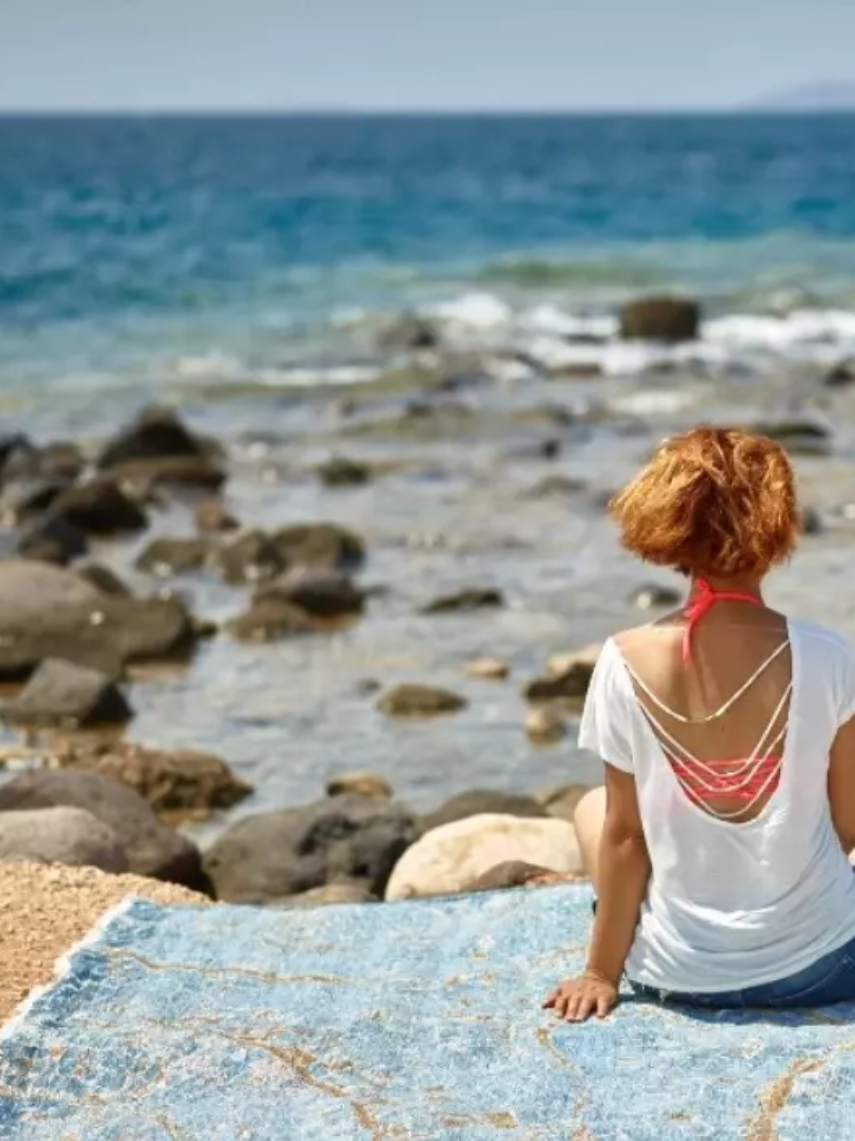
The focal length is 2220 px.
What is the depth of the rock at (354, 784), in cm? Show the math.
Edge pixels: (325, 784), (392, 788)
True size ≈ 32.6 cm
Size in pixels = sqrt((392 - 325)^2 + (788 - 784)^2) = 67 px
Distance = focal length * true size / size in pixels = 2220 * 32.6 / 67 = 1080.2 cm
